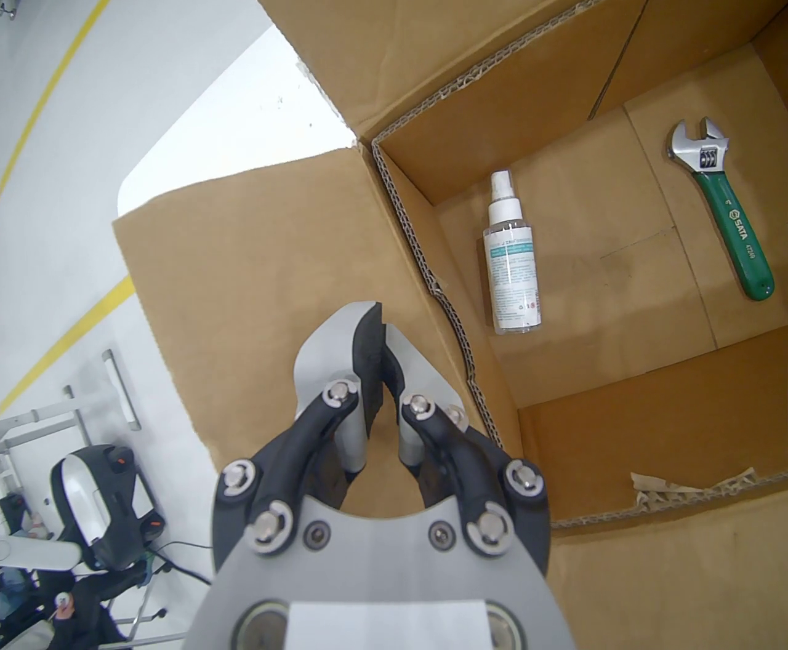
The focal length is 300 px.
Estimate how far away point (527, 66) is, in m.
0.142
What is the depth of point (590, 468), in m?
0.174
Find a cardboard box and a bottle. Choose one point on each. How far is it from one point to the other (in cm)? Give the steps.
Cardboard box: at (652, 369), depth ≈ 24.8 cm
Bottle: at (507, 237), depth ≈ 24.2 cm
Difference in the image plane ≈ 17.5 cm
Depth difference = 24.8 - 24.2 = 0.6 cm
Total distance = √(difference in the image plane² + depth difference²) = √(17.5² + 0.6²) = 17.5 cm
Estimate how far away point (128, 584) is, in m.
1.414
